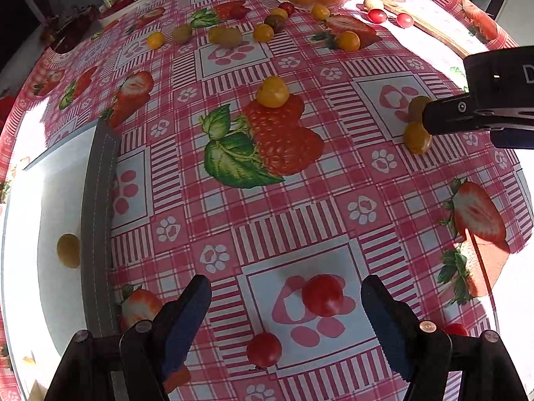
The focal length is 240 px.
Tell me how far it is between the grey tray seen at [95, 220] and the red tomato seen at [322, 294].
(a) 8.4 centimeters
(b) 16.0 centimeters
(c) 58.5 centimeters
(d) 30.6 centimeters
b

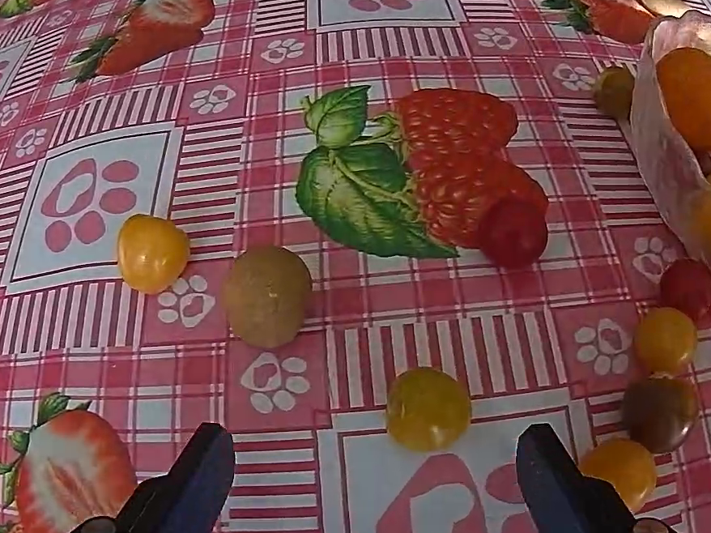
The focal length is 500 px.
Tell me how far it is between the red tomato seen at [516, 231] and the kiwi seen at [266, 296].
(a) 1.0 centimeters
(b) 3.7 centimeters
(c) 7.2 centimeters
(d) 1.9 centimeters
c

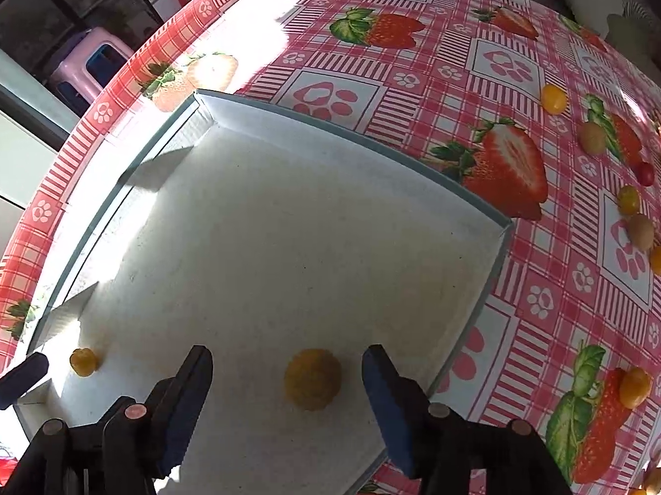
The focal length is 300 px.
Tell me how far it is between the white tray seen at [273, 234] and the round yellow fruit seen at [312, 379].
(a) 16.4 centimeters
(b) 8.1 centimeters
b

